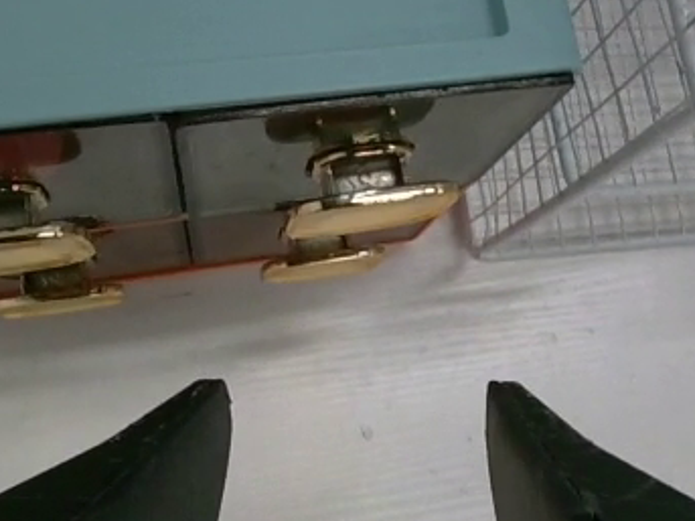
Prompt: What is the depth value of the point at x=108, y=335?
Response: Approximately 10.8 inches.

Prompt: The point at x=578, y=355 — depth?
Response: Approximately 11.8 inches.

Prompt: In this picture, how far from the camera is the point at x=394, y=236?
Response: Approximately 10.6 inches.

Prompt: What's the depth of the point at x=98, y=153 in this frame?
Response: Approximately 6.1 inches.

Prompt: Estimate how far the point at x=98, y=153 lies from the point at x=37, y=363 in the physical scene.
Response: Approximately 5.5 inches.

Prompt: Quick one: depth of the point at x=136, y=359?
Response: Approximately 10.8 inches.

